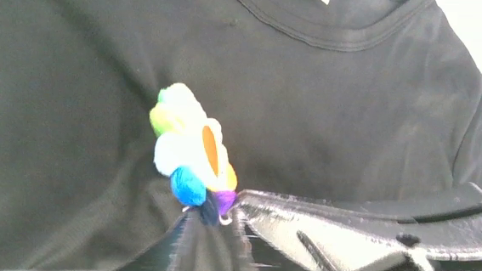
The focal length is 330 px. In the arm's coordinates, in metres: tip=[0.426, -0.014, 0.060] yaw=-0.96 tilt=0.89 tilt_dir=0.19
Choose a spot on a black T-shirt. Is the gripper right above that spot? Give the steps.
Black T-shirt: at (351, 98)
Going straight down, the gripper lands at: (212, 216)
Error right in the image ~ 0.123 m
Error up in the image ~ 0.063 m
Image right, in the arm's axes = (cos(yaw), sin(yaw)) = (cos(-0.96), sin(-0.96)) = (0.574, -0.819)
Image up, in the arm's axes = (-sin(yaw), cos(yaw)) = (0.819, 0.574)
Move = error right * image right + error up * image up = 0.123 * (0.574, -0.819) + 0.063 * (0.819, 0.574) = (0.122, -0.065) m
Goal = tip + move = (0.426, -0.014) + (0.122, -0.065) = (0.548, -0.079) m
Distance to move = sqrt(0.122**2 + (-0.065)**2) = 0.138 m
Lined up (within 0.02 m)? 0.138 >= 0.02, so no
